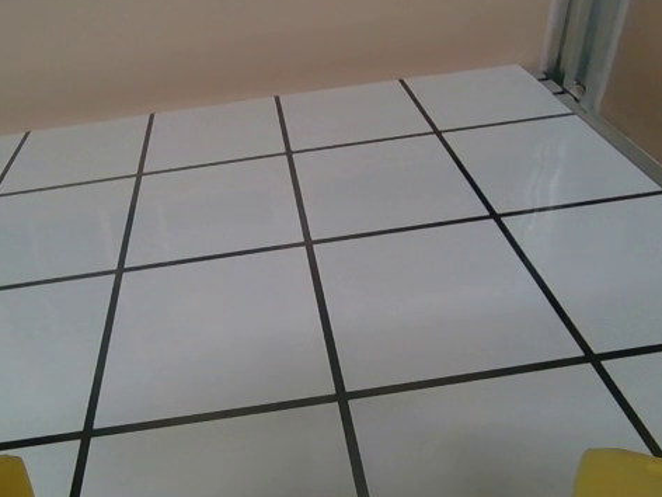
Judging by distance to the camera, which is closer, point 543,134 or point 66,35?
point 543,134

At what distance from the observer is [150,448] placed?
0.197m

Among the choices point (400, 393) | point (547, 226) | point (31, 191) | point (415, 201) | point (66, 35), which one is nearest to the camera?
point (400, 393)

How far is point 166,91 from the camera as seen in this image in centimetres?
45.7

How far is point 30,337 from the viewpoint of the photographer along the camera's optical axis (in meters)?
0.247

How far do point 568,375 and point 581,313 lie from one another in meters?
0.036

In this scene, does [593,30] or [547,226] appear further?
[593,30]

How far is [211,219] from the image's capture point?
0.315 m

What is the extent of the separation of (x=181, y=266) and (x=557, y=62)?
1.228ft

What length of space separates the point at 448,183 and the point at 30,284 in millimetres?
237

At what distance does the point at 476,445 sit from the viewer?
194mm

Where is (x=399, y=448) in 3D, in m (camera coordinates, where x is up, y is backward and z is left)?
(-0.071, -0.194, -0.024)

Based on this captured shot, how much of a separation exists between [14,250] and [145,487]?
184mm

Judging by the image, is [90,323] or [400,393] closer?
[400,393]

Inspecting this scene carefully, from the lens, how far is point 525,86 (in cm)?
42.9

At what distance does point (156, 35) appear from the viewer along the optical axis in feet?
1.430

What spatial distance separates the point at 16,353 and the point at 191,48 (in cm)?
29.4

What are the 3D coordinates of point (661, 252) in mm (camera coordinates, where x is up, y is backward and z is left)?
(-2, -271, -155)

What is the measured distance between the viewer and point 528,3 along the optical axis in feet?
1.549

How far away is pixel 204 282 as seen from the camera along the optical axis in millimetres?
271

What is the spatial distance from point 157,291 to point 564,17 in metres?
0.404

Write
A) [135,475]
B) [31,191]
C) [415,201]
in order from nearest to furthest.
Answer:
[135,475] → [415,201] → [31,191]

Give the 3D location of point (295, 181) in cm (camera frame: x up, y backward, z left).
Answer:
(4.0, -34.1, 2.2)
